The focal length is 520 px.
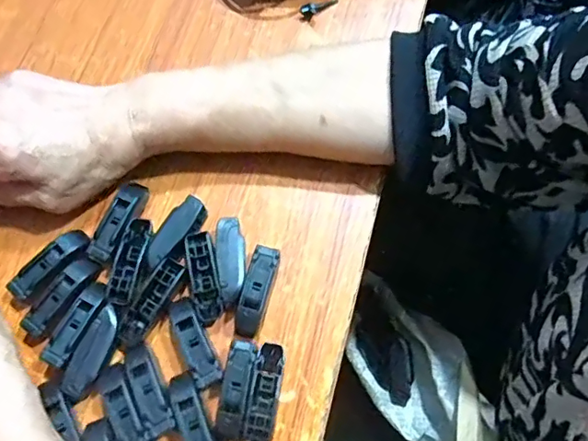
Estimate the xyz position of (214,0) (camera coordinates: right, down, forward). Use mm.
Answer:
(-62, -173, 409)

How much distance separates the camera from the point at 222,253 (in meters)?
0.334

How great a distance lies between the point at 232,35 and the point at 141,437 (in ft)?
0.942

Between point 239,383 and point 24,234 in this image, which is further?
point 24,234

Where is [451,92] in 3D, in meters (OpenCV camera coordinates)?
(0.091, -0.074, 0.302)

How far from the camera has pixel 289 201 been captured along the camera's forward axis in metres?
0.355

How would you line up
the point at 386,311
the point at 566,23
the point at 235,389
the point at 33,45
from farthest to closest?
the point at 386,311 → the point at 33,45 → the point at 235,389 → the point at 566,23

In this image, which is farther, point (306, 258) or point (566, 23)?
point (306, 258)

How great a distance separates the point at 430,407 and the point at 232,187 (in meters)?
0.251

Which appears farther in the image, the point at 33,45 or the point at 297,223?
the point at 33,45

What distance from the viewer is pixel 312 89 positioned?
32.5 cm

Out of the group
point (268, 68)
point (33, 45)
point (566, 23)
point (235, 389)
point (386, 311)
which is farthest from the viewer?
point (386, 311)

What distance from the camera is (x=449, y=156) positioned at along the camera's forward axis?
318 millimetres

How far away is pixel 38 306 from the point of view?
12.79 inches

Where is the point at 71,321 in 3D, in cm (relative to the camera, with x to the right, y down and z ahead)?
(-13.6, 6.2, 32.1)

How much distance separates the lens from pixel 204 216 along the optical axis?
351mm

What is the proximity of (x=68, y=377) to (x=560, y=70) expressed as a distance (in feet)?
1.018

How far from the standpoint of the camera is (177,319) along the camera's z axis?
1.044ft

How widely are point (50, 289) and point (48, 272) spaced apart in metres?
0.011

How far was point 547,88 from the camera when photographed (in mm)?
255

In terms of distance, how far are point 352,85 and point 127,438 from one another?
9.63 inches

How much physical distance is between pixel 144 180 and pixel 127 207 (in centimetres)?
2.7

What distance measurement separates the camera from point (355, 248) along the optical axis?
0.341 metres
